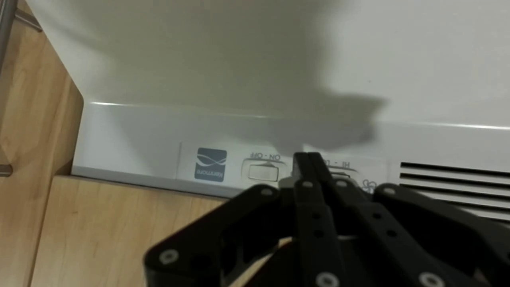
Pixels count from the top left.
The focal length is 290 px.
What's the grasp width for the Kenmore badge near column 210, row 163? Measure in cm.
about 2.3 centimetres
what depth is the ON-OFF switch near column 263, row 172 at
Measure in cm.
about 20.0 centimetres
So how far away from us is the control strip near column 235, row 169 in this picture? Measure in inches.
about 8.1 inches
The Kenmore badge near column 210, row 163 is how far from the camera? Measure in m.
about 0.211 metres
